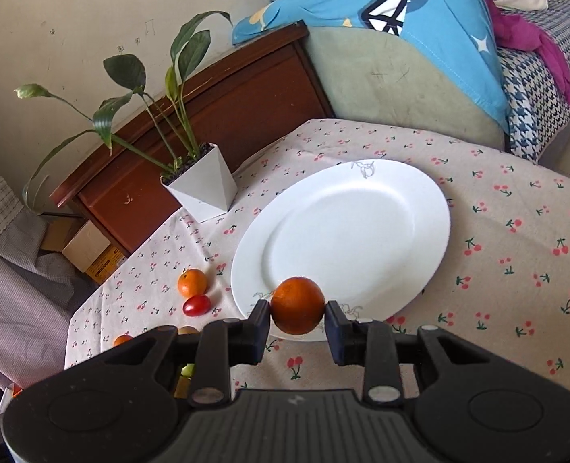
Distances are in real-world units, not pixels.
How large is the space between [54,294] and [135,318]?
0.326 m

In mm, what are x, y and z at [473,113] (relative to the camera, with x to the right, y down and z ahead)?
(221, -141, 284)

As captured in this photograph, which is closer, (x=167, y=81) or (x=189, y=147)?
(x=167, y=81)

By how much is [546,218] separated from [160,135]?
482 mm

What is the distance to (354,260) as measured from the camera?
24.0 cm

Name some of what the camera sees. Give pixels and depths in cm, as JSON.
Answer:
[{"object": "orange", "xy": [297, 305], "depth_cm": 13.4}]

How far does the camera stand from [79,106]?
2.068 feet

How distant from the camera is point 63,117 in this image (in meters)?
0.618

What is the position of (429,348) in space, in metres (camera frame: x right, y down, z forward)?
(0.040, 0.032, 0.072)

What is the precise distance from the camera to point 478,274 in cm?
17.9

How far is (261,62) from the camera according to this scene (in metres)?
0.433

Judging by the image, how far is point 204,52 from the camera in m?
0.360

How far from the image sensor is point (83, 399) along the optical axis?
0.046m

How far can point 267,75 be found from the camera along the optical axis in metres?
0.451

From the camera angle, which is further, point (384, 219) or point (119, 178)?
point (119, 178)

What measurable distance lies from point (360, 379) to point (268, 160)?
14.66 inches

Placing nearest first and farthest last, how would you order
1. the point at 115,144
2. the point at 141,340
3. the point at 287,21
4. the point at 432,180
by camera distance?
the point at 141,340
the point at 432,180
the point at 115,144
the point at 287,21

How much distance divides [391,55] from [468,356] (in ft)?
1.250
